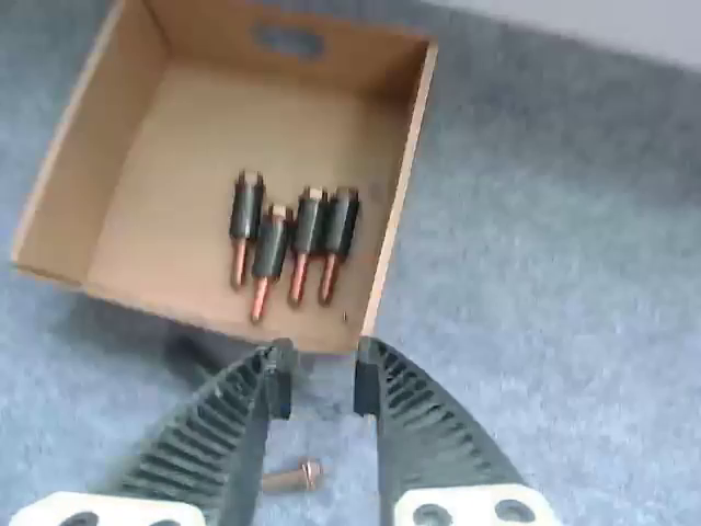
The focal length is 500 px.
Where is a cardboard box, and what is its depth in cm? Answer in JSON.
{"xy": [195, 92], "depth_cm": 35.0}
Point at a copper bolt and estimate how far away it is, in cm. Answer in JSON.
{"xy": [302, 479], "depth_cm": 28.7}
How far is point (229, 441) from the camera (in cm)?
9.0
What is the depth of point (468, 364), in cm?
31.0
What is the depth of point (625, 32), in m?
0.35
